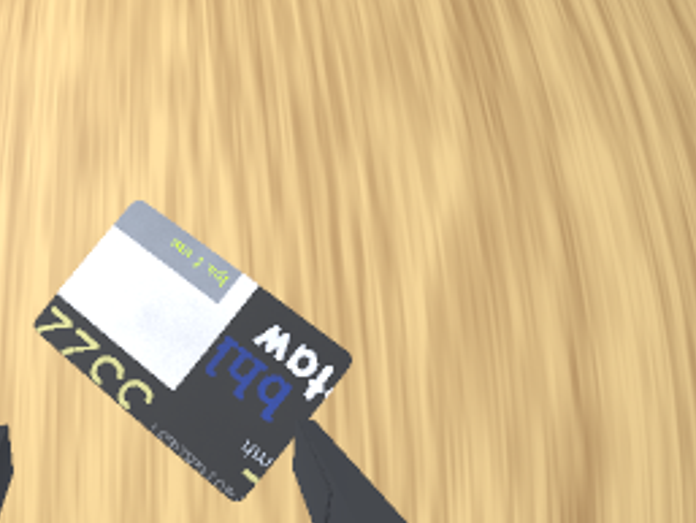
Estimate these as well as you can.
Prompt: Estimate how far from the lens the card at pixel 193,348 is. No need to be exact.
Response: about 0.20 meters

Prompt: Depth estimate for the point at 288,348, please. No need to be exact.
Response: about 0.20 meters

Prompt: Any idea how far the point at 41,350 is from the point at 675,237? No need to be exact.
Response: about 0.21 meters

